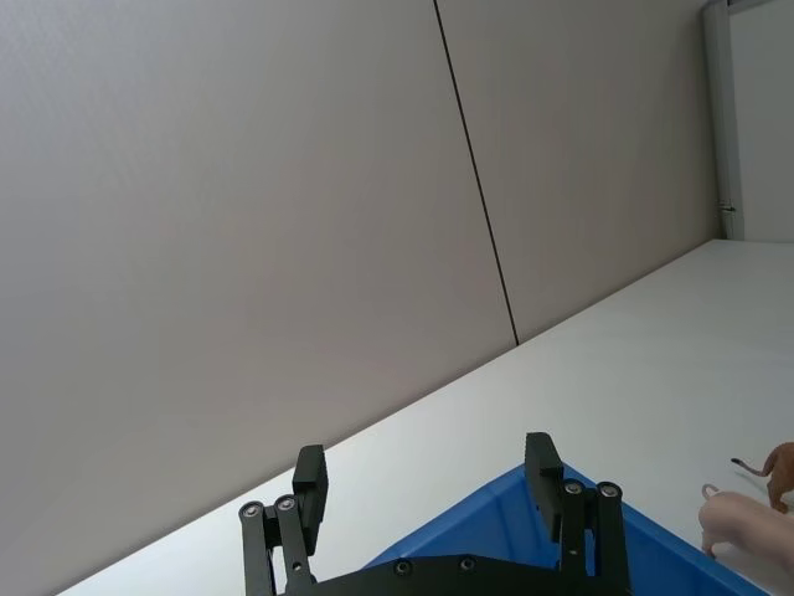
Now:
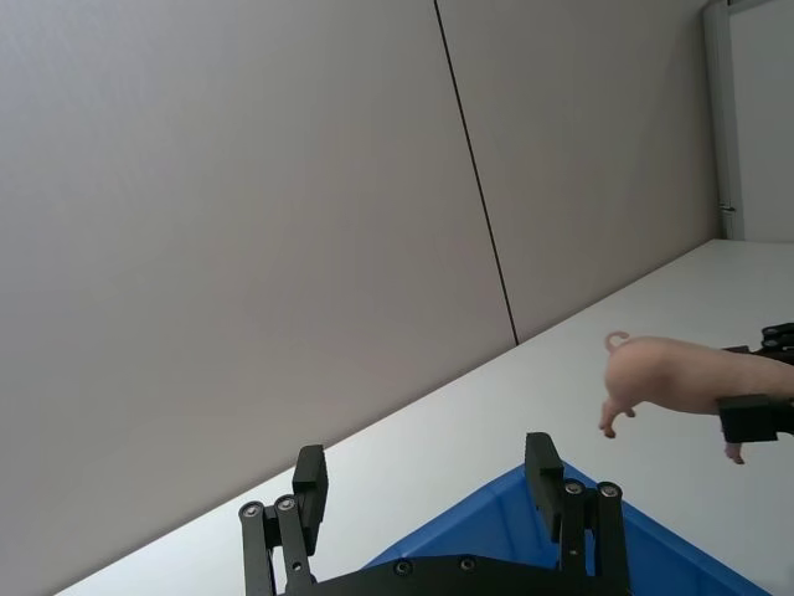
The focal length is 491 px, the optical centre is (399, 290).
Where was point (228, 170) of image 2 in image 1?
[229, 171]
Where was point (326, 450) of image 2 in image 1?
[327, 450]
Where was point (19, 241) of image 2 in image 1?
[20, 242]
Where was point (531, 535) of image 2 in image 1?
[531, 535]
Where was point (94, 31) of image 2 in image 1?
[95, 33]
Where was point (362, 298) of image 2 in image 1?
[363, 299]
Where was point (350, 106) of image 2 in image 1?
[350, 106]
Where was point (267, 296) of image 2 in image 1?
[267, 296]
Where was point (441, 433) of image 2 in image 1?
[441, 434]
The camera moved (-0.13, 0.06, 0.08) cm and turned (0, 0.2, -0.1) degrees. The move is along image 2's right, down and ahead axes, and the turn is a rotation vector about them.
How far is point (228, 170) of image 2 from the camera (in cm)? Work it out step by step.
Match in image 1: (229, 171)
Lens distortion: small
With the camera's turn undone = (229, 171) rotated by (0, -0.2, 0.1) degrees = (227, 171)
Disparity in x = 227 - 228 = -1 px, too small to triangulate
Depth ~ 47.1 cm
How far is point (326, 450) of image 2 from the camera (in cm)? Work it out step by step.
Match in image 1: (327, 450)
Lens distortion: small
With the camera's turn undone = (327, 450) rotated by (0, -0.2, 0.1) degrees = (325, 450)
Disparity in x = 325 - 326 = -1 px, too small to triangulate
Depth ~ 54.4 cm
